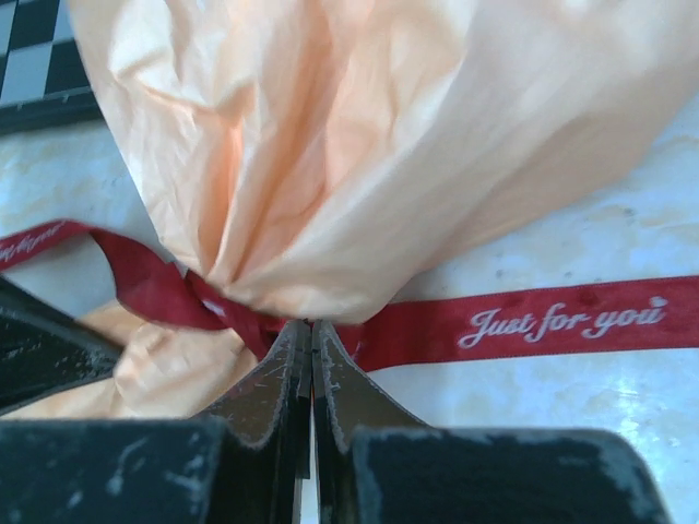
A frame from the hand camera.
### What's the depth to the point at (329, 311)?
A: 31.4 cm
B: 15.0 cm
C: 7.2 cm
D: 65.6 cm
B

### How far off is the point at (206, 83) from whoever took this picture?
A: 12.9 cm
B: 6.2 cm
A

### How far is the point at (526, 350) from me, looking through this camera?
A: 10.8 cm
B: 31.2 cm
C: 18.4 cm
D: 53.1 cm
C

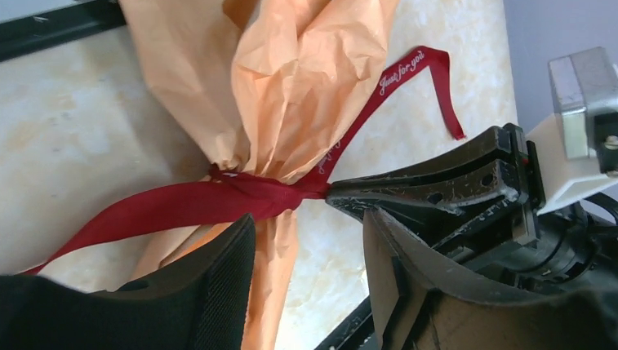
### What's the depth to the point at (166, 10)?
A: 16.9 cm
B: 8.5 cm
A

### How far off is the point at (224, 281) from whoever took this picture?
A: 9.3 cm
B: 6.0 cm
A

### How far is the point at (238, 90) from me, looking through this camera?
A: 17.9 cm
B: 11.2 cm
A

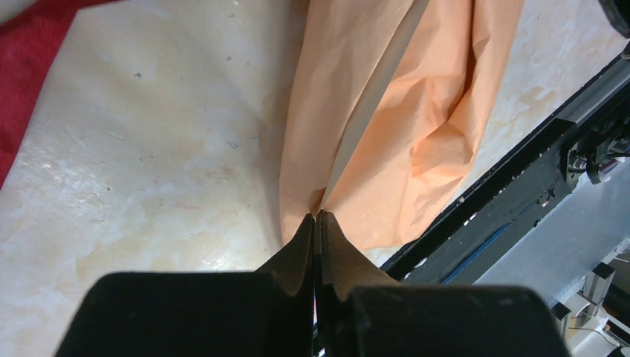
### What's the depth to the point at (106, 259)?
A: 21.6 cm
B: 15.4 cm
B

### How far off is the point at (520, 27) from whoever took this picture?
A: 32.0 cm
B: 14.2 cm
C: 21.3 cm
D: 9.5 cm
C

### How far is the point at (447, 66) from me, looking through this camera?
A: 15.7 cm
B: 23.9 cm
A

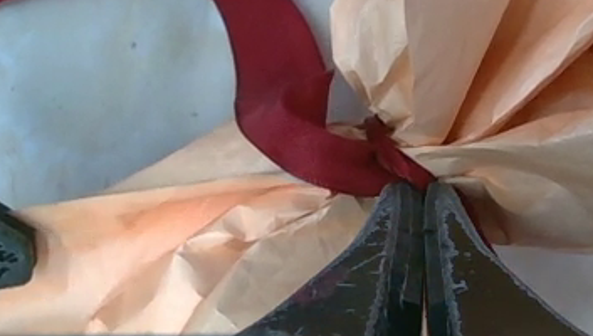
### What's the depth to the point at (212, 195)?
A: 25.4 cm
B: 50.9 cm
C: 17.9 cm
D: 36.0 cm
C

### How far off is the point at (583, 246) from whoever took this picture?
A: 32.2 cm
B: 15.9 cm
B

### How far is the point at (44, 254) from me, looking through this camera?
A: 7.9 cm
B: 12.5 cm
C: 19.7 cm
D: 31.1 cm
C

